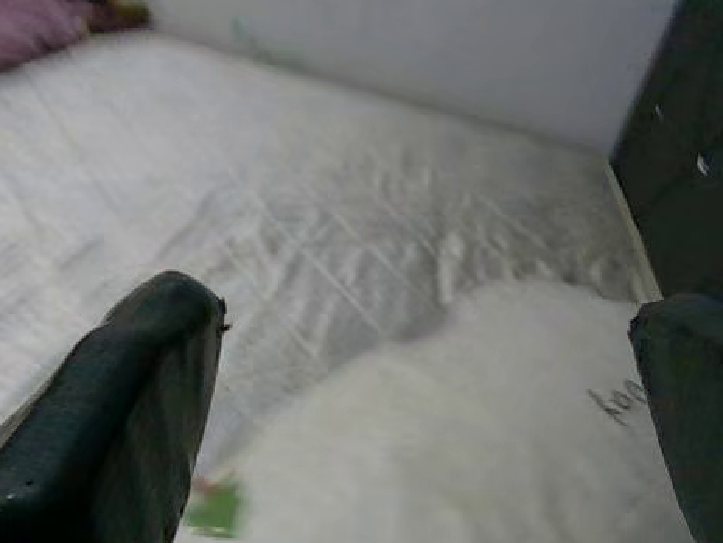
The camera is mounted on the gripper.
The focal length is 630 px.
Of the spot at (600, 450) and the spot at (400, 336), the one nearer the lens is the spot at (600, 450).
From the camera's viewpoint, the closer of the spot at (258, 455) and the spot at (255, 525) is the spot at (255, 525).
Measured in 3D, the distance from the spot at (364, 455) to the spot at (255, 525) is 71 mm.
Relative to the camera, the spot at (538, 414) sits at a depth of 400 mm.
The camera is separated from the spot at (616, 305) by 565 mm.
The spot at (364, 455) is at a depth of 362 mm.
